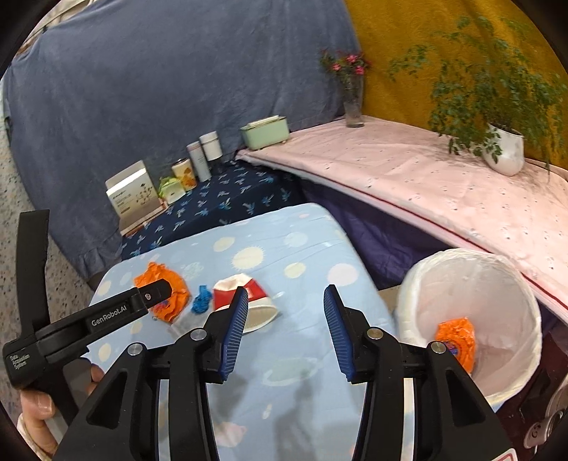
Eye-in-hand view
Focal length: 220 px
[INFO] which farther the point at column 465, row 280 or the point at column 437, row 131: The point at column 437, row 131
[INFO] depth to the point at column 322, row 85: 96.7cm
[INFO] the point at column 149, row 251 distance from viewpoint: 53.2cm
[INFO] range the point at column 422, row 96 to the point at column 437, row 131: 35.1cm
